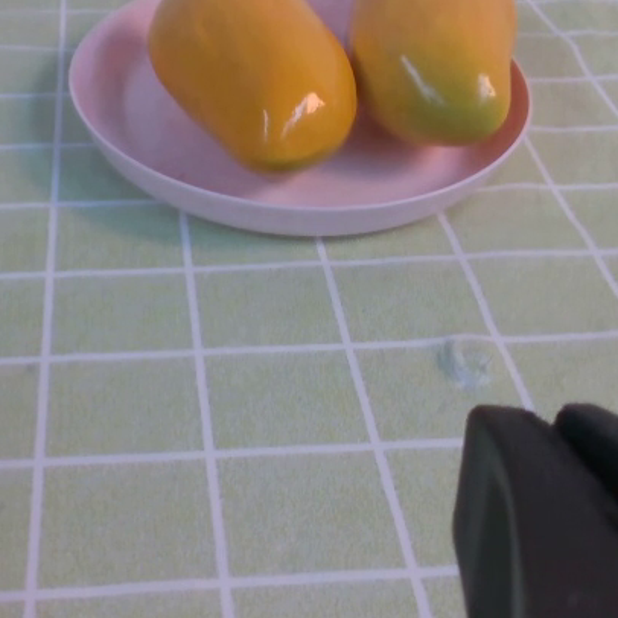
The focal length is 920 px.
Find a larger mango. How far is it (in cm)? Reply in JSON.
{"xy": [244, 55], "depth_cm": 33.0}
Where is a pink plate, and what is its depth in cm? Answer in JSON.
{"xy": [382, 183], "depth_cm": 35.5}
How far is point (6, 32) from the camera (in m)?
0.449
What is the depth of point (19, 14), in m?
0.464
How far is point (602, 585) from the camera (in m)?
0.073
